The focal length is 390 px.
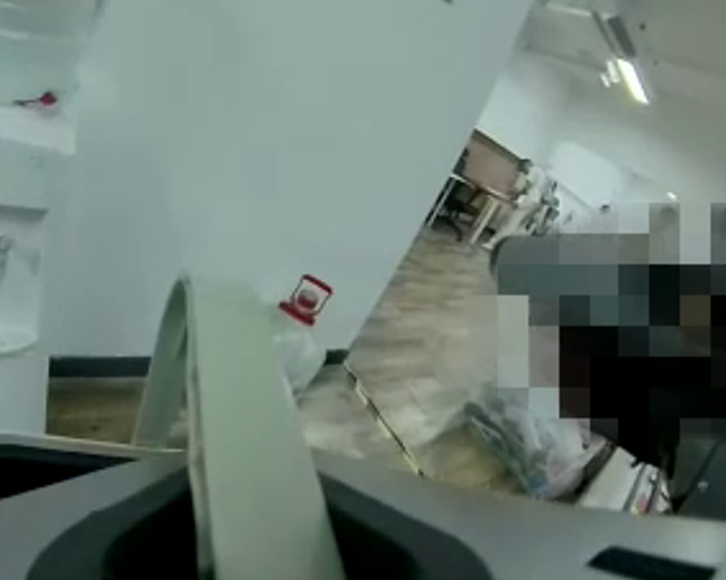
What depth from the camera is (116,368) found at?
98.8cm

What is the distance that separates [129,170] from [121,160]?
29mm

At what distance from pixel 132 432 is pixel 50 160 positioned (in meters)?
0.827

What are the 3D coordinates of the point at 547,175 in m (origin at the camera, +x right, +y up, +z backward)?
(2.295, 1.342, -4.669)

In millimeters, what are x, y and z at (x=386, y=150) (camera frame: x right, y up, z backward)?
(76, 393, -1079)

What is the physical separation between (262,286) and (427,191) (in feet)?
2.049

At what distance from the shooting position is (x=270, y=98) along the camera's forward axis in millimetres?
781

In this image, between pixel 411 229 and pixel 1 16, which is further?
pixel 411 229

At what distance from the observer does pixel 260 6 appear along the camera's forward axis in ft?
2.106

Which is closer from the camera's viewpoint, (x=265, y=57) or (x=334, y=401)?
(x=265, y=57)

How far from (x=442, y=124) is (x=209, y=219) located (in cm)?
75.4

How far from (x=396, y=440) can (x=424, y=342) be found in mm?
835

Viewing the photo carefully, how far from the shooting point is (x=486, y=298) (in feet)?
11.242

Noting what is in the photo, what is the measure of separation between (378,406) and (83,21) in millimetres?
1538

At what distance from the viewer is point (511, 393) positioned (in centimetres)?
170.2

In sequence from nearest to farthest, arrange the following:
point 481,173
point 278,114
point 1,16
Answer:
point 1,16, point 278,114, point 481,173

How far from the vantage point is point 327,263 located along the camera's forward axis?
122.5 cm

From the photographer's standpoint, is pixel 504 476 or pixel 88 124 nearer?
pixel 88 124

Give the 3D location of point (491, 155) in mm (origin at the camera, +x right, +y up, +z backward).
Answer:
(1526, 1520, -4443)

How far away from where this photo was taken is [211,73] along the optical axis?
66.7 cm

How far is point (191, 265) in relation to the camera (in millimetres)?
921

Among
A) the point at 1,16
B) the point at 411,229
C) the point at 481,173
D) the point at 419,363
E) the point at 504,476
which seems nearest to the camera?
the point at 1,16

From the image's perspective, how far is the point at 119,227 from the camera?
0.737 meters
